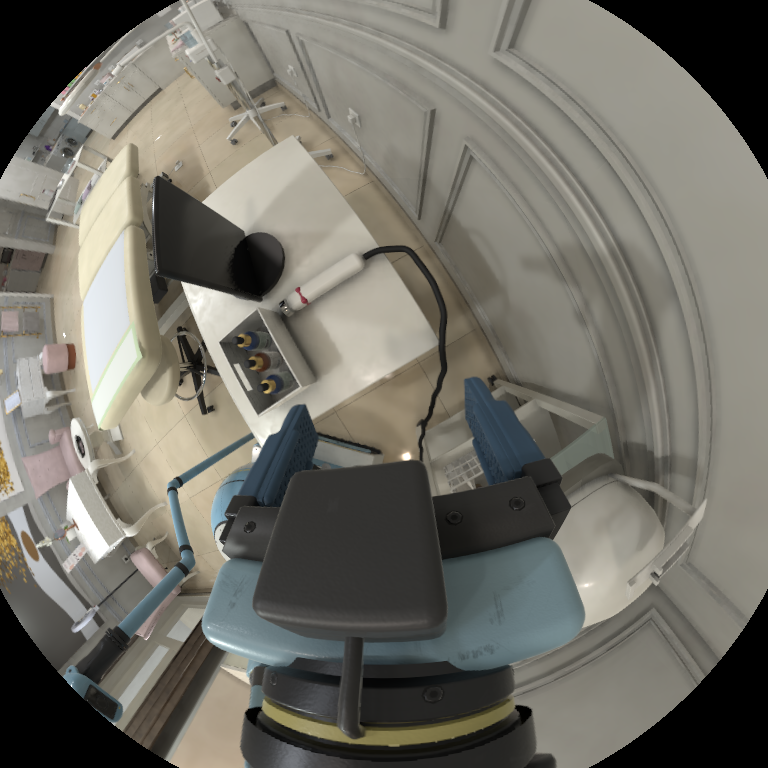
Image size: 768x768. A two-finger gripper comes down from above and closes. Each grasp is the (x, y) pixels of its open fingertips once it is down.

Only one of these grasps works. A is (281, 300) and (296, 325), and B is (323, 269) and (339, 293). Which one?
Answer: B

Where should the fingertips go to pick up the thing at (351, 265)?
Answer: [[313, 274], [329, 300]]

